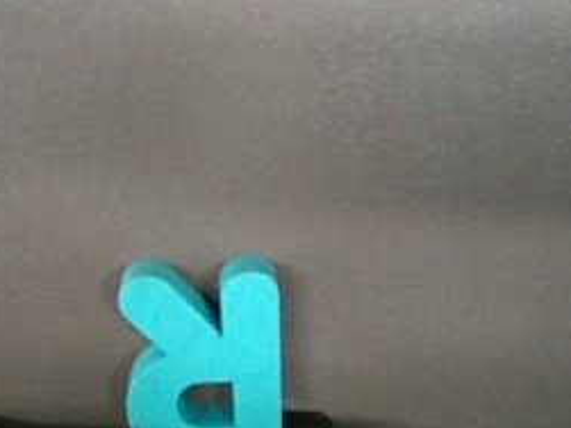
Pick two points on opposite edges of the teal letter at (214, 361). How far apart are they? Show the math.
Real span ~ 2.3 cm
Edges: (135, 365), (281, 359)
Span in pixels = sqrt((281 - 135)**2 + (365 - 359)**2) = 146 px
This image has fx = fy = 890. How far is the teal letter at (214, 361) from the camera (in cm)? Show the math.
Distance = focal length * real span / span in pixels = 890 * 2.3 / 146 = 14.0 cm
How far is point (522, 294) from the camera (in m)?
0.15
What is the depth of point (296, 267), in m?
0.14
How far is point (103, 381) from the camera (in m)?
0.15
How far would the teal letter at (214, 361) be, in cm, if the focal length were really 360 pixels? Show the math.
Distance = focal length * real span / span in pixels = 360 * 2.3 / 146 = 5.7 cm
